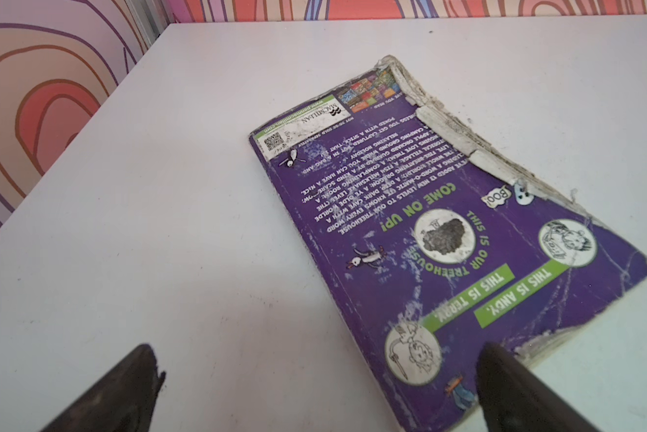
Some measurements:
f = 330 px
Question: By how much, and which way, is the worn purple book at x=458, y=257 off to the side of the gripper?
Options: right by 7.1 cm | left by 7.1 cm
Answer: right by 7.1 cm

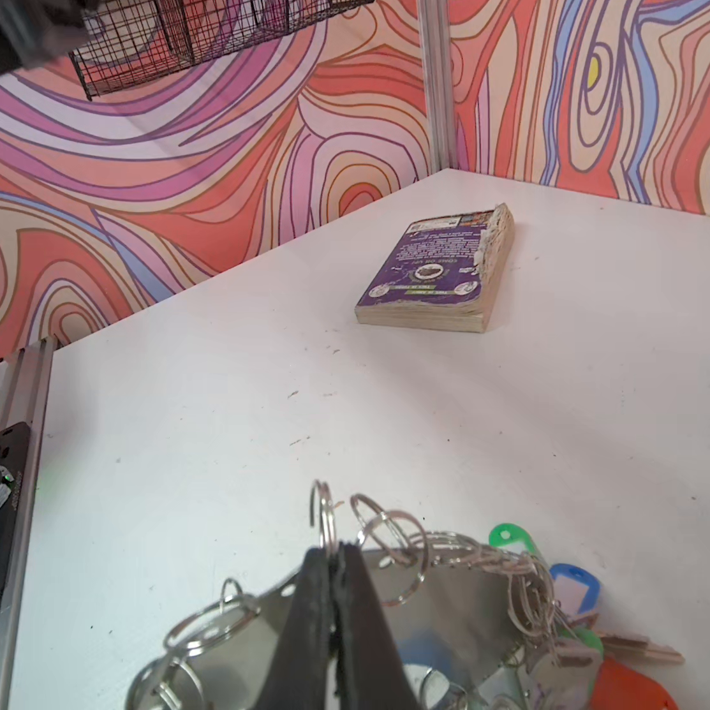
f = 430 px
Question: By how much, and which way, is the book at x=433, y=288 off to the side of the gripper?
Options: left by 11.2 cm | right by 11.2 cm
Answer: right by 11.2 cm

